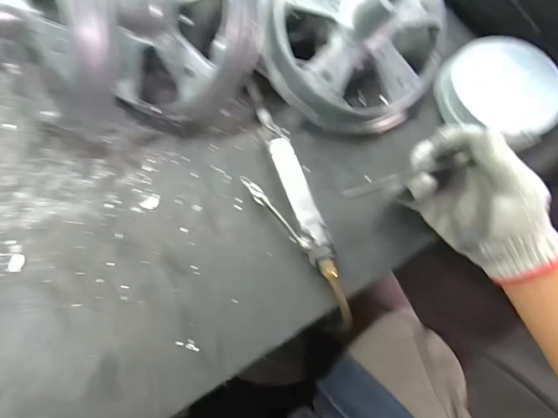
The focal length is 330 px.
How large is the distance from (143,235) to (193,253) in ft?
0.19

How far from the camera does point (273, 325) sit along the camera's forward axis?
333mm

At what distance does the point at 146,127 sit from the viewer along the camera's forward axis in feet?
1.25

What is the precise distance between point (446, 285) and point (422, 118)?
69.8 cm

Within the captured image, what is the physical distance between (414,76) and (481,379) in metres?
0.92

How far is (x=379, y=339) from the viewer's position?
0.42m

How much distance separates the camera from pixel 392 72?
13.96 inches

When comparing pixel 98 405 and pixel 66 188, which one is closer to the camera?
pixel 98 405

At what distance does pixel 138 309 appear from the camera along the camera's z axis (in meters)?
0.33

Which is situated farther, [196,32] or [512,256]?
[196,32]

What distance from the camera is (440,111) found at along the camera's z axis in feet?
1.26

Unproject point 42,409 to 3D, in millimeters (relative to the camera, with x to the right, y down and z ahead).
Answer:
(-222, 188, 303)

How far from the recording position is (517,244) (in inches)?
11.57

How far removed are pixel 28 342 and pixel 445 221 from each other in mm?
434

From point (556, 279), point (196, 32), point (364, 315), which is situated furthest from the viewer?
point (364, 315)

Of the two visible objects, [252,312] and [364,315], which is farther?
[364,315]

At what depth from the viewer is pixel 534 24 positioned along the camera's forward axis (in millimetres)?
354

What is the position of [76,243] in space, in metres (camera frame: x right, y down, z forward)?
(-0.216, 0.036, 0.345)

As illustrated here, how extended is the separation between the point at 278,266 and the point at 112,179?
0.685ft

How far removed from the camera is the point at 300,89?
0.34 m

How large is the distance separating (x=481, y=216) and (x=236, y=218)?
243 mm

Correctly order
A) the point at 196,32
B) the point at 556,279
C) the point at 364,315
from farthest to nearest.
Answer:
the point at 364,315 > the point at 196,32 > the point at 556,279

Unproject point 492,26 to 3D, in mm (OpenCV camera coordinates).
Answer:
(256, -219, 395)
